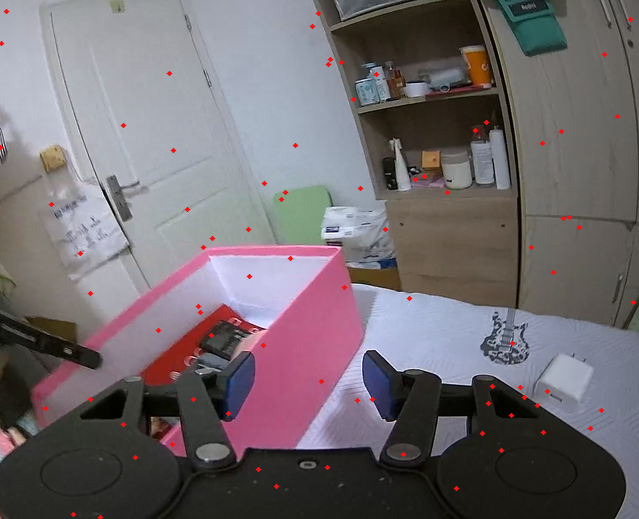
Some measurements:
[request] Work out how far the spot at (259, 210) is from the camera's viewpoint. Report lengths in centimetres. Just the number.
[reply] 183.1
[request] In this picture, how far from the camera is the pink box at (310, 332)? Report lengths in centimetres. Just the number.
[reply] 25.4
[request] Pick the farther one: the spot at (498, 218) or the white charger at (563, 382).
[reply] spot at (498, 218)
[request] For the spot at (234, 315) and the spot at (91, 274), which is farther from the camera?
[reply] spot at (91, 274)
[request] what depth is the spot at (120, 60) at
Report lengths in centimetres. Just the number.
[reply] 105.4
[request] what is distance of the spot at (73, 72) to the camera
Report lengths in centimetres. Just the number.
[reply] 88.4
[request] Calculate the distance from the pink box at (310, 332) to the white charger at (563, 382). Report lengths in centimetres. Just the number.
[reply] 21.7
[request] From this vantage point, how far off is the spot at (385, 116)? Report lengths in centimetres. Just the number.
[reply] 113.6
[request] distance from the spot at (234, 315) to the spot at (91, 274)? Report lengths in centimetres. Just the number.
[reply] 102.6
